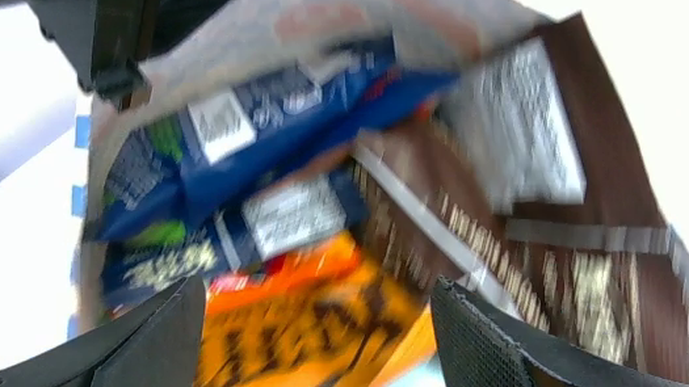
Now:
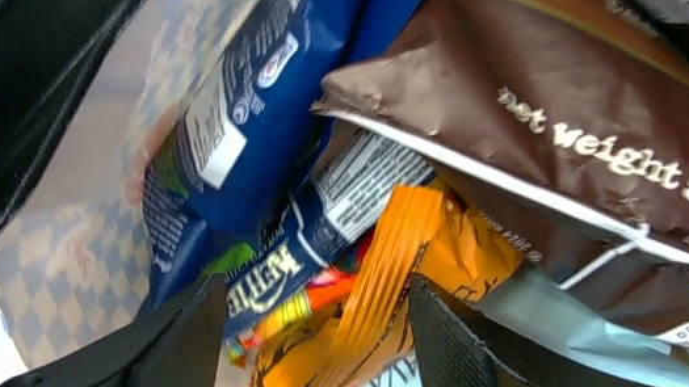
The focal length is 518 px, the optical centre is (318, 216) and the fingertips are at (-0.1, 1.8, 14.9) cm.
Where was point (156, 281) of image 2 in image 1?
[113, 214]
